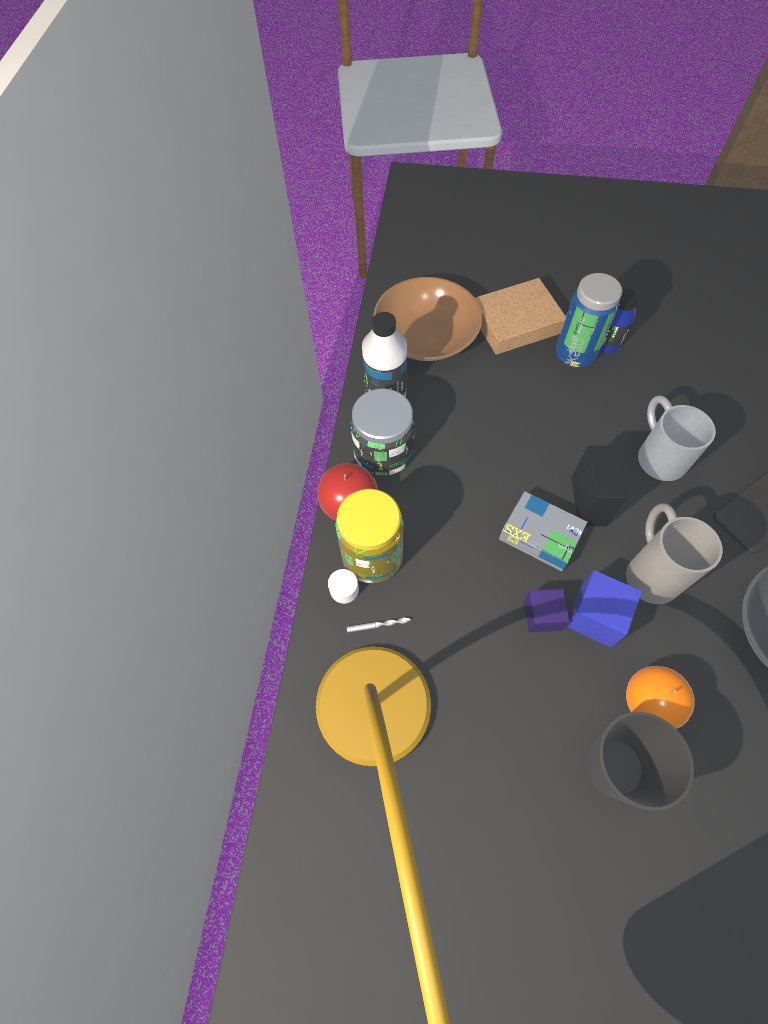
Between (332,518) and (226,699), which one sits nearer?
(332,518)

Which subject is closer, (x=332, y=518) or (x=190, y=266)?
(x=332, y=518)

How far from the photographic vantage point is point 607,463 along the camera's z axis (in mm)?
752

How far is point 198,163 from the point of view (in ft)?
2.724

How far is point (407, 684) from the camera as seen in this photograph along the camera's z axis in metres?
0.702

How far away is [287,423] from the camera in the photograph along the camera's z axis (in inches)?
57.88

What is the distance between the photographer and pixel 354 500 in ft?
2.275

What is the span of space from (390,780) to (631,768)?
17.22 inches

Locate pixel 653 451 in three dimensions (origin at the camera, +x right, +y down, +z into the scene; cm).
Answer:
(35.3, -7.9, 80.5)

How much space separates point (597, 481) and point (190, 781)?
86.9cm

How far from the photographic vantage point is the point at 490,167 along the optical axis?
1764 mm

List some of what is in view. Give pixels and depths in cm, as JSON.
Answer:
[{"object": "mug", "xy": [681, 430], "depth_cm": 82.9}, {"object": "bottle", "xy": [385, 355], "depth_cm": 79.5}]

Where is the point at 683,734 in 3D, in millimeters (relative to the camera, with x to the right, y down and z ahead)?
(337, 250, 690)

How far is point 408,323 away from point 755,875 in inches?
32.28

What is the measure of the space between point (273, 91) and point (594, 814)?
9.561 ft

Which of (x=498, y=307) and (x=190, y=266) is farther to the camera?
(x=498, y=307)

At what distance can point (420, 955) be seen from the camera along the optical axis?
29.7cm

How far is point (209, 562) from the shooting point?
1.056 m
